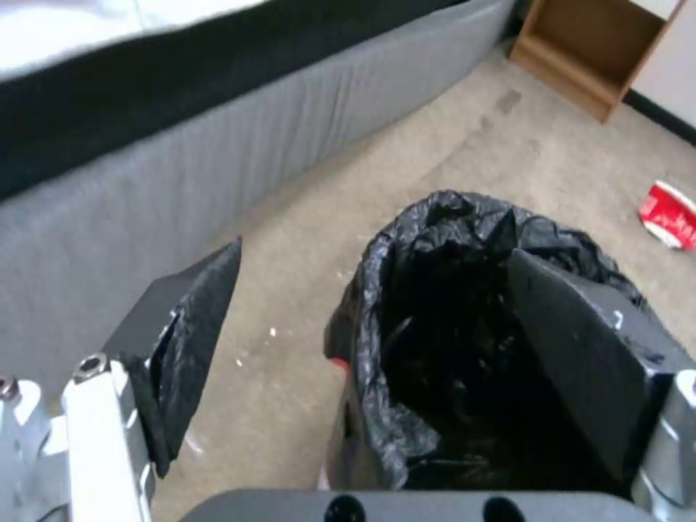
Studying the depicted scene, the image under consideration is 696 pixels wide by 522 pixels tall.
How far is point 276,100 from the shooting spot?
20.70 inches

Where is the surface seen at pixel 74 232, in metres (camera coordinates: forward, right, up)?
(0.330, -0.259, 0.020)

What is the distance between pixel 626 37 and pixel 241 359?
152.2 cm

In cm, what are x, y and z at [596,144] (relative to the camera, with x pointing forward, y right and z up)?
(115.3, 81.3, 28.5)

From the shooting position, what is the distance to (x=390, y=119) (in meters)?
0.861

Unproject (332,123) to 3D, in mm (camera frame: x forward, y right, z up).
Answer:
(678, -31, 197)

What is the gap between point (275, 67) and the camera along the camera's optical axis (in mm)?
496

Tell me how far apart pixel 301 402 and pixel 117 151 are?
1.008 feet

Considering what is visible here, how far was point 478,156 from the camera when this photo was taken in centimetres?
91.0

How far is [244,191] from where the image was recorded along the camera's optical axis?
1.869ft

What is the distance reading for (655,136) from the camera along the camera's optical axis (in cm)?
133.6

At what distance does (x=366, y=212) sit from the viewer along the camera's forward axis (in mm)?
690

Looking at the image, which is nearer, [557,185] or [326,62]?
[326,62]

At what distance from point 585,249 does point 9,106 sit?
443 millimetres

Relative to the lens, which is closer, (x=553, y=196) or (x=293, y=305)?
(x=293, y=305)

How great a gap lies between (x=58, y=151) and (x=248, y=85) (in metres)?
0.232

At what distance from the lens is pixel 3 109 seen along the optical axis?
9.96 inches

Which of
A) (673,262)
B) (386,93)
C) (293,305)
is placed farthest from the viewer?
(673,262)

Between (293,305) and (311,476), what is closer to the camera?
(311,476)

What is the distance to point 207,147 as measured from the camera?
45.9 cm

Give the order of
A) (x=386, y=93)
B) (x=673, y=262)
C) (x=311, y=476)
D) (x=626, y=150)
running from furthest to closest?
(x=626, y=150) → (x=673, y=262) → (x=386, y=93) → (x=311, y=476)

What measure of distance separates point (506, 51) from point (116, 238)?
1.455 metres

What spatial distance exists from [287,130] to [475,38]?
2.483 ft
